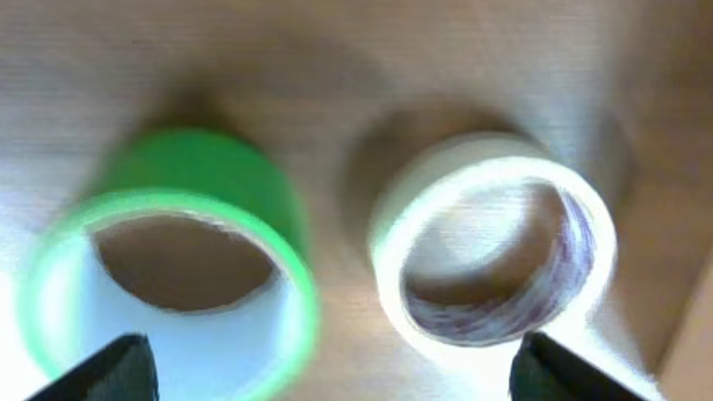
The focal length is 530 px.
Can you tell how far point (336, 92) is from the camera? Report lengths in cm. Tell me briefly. Along the camera's viewing axis, point (336, 92) is 18.8 cm out.
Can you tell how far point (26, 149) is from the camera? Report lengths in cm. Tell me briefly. Along the camera's viewing axis, point (26, 149) is 18.3 cm out.
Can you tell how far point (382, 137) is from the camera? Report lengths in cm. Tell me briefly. Along the camera's viewing axis, point (382, 137) is 19.8 cm out.
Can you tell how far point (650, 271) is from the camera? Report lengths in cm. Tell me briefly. Along the camera's viewing axis, point (650, 271) is 24.4 cm out.
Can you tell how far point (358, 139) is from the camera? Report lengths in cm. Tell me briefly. Along the camera's viewing axis, point (358, 139) is 19.7 cm out.
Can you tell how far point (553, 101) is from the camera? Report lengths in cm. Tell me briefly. Along the camera's viewing axis, point (553, 101) is 20.0 cm out.
